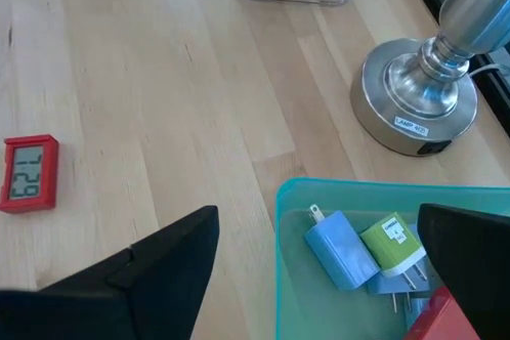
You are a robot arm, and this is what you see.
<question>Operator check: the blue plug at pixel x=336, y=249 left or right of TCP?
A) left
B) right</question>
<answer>B)</answer>
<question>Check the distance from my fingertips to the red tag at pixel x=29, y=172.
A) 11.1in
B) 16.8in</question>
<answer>A)</answer>
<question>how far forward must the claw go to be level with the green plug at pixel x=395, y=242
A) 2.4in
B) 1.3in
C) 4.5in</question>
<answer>C)</answer>
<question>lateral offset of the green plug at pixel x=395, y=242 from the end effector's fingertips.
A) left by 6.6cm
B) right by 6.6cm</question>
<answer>B)</answer>
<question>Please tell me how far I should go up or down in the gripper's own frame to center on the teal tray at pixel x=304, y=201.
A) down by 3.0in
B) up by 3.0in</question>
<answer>A)</answer>
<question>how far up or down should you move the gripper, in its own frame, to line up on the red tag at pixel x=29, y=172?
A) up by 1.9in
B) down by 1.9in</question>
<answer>B)</answer>
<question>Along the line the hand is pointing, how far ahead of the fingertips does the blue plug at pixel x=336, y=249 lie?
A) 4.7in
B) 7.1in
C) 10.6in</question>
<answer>A)</answer>
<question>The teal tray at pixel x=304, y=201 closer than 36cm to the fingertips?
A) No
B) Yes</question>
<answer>B)</answer>
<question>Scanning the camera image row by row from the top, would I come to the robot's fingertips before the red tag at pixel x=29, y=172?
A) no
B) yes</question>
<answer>A)</answer>
